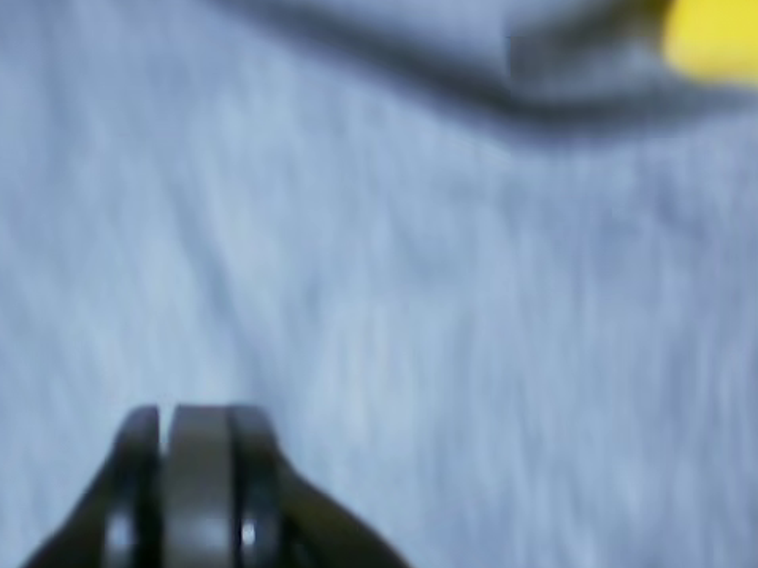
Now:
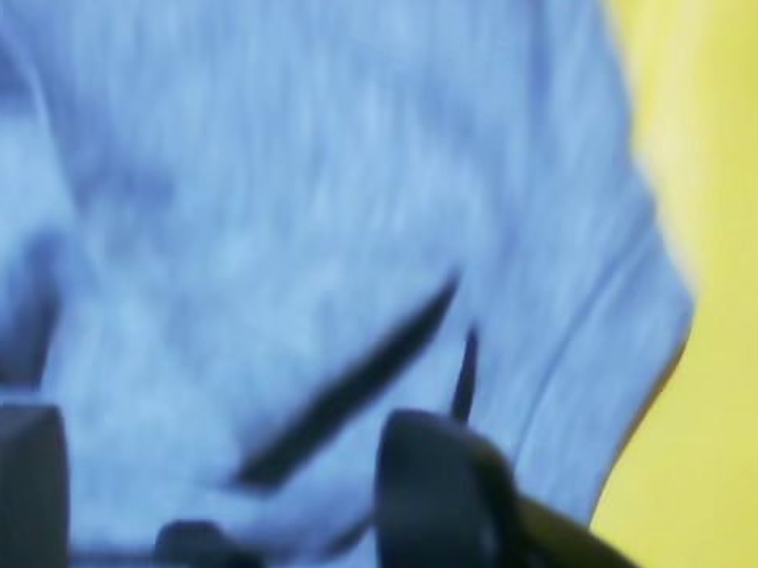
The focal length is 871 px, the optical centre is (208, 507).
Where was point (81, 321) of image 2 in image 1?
out of view
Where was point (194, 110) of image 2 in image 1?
[407, 503]
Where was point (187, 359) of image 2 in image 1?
out of view
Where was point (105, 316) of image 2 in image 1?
out of view
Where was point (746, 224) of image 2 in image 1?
out of view
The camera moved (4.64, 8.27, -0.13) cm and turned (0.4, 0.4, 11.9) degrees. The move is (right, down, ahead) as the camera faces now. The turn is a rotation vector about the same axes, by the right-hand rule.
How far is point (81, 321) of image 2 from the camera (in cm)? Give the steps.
Same point in image 1: out of view, so can't triangulate
Depth by eye ≈ 19.7 cm
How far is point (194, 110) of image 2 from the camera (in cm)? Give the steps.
Same point in image 1: (407, 503)
Lens distortion: small
With the camera's turn undone = (407, 503) rotated by (-0.4, -0.4, -11.9) degrees = (396, 469)
Shift in y = 469 - 110 = 359 px
Pixels from centre = 469 - 507 = -38 px
Depth = (focal length × move down - pixels from centre × move ahead) / shift = (871 × 8.27 - (-38) × (-0.13)) / 359 = (7203.17 - 4.94) / 359 = 7198.23 / 359 = 20.1 cm
